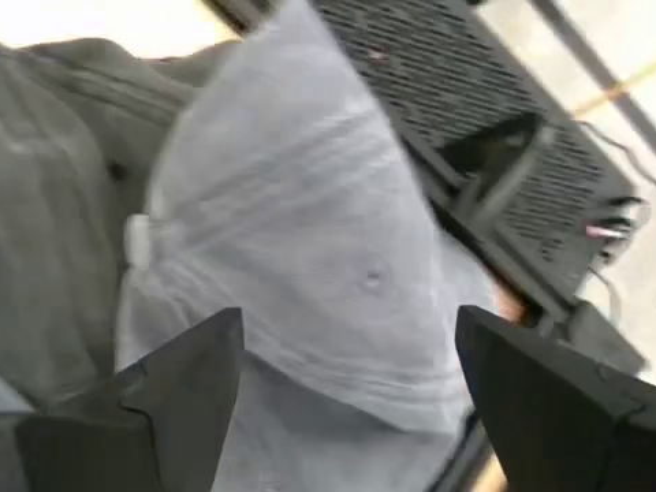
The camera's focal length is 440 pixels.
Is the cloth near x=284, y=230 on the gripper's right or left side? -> left
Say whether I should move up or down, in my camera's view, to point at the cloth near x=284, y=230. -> up
